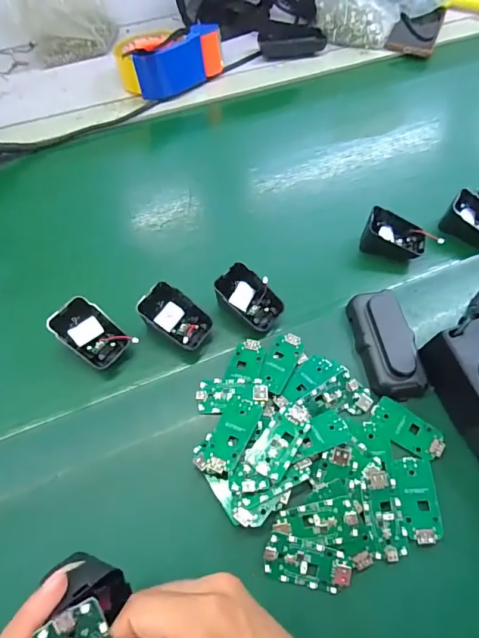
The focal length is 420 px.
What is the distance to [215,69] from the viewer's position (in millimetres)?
648

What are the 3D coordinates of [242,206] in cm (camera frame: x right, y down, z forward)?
(0.6, -20.7, 76.6)

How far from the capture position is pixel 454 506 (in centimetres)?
33.9

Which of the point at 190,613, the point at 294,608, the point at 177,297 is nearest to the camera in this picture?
the point at 190,613

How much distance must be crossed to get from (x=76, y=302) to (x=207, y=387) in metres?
0.149

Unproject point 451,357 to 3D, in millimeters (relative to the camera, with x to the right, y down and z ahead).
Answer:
(181, 33, 354)

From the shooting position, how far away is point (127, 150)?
0.649 meters

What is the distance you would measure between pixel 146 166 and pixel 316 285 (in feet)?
1.153

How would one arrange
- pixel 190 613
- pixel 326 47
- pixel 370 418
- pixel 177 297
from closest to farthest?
pixel 190 613 < pixel 370 418 < pixel 177 297 < pixel 326 47

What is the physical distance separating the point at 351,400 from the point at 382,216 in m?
0.221

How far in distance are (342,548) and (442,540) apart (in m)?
0.084

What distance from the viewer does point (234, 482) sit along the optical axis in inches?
12.84

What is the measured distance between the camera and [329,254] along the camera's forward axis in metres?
0.539

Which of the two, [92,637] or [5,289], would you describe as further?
[5,289]

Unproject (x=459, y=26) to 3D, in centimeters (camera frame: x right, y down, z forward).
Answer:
(40.3, -53.6, 76.1)

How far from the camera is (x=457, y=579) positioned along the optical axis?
322 millimetres

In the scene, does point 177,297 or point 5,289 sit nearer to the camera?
point 177,297

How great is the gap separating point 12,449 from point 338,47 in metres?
0.778

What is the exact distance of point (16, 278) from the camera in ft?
2.066

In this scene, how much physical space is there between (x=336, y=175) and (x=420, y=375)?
0.304 m

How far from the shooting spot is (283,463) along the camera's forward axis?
13.00 inches

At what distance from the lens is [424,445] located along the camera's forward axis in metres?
0.359
